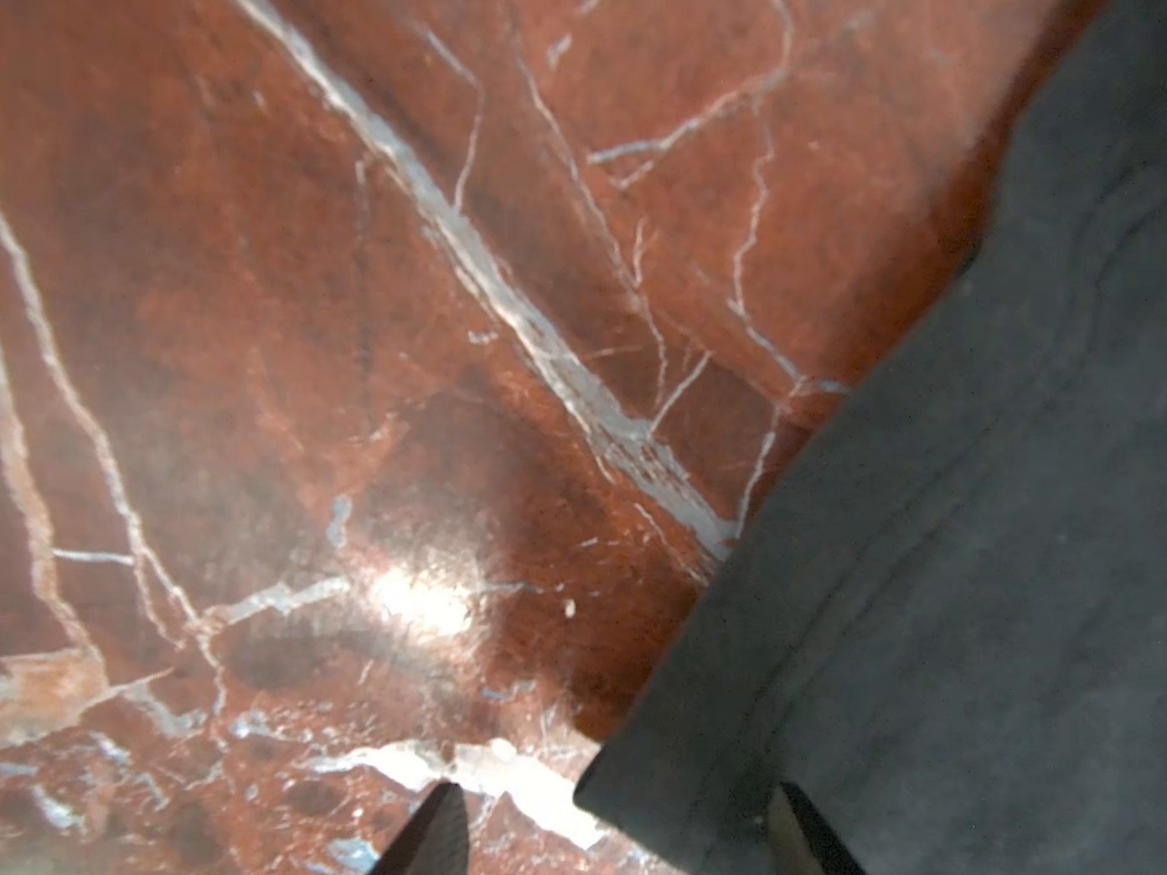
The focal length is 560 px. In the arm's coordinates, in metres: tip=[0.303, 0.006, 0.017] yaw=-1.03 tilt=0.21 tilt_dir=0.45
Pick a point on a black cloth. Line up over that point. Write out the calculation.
Black cloth: pixel (1060, 624)
Going straight down, the gripper lands at: (619, 807)
Error right in the picture ≈ 0.072 m
Error up in the picture ≈ 0.031 m
Picture right, in the arm's axes = (cos(yaw), sin(yaw)) = (cos(-1.03), sin(-1.03)) = (0.515, -0.857)
Picture up, in the arm's axes = (-sin(yaw), cos(yaw)) = (0.857, 0.515)
Move = error right * picture right + error up * picture up = 0.072 * (0.515, -0.857) + 0.031 * (0.857, 0.515) = (0.064, -0.046) m
Goal = tip + move = (0.303, 0.006) + (0.064, -0.046) = (0.367, -0.040) m
Distance to move = sqrt(0.064^2 + (-0.046)^2) = 0.079 m
Lined up to begin with (within 0.02 m)? 0.079 >= 0.02, so no
